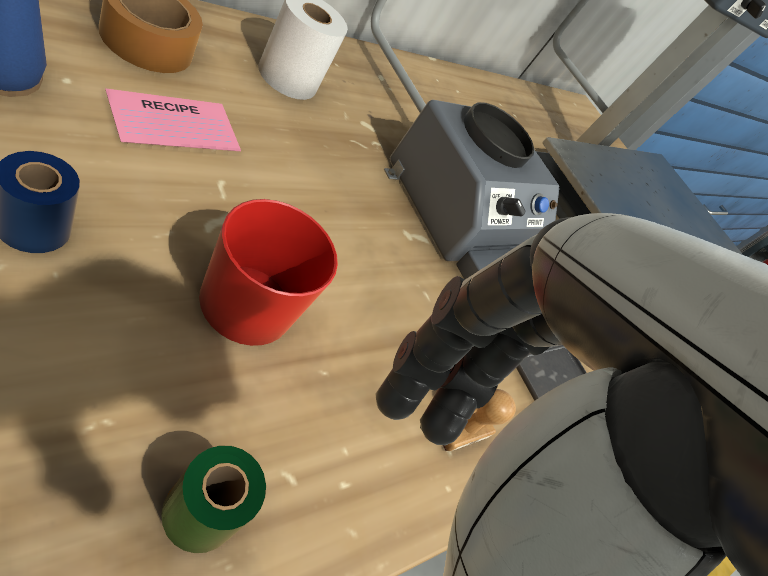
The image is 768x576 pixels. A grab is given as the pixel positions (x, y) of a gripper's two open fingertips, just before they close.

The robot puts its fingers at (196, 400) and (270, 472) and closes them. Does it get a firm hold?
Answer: No

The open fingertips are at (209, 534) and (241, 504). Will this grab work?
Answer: No

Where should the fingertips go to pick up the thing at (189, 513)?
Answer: [[171, 461], [252, 539]]

